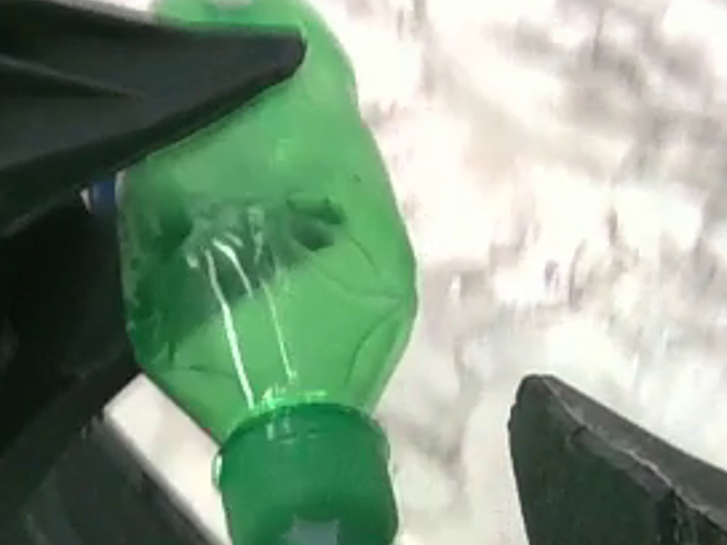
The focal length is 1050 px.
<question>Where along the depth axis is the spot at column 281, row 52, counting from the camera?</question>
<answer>I'd estimate 23.3 centimetres.</answer>
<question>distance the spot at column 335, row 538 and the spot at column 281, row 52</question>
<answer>Looks like 11.0 centimetres.</answer>
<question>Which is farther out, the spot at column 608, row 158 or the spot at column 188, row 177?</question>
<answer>The spot at column 608, row 158.</answer>
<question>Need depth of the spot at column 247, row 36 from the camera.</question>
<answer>Maybe 23.8 centimetres.</answer>
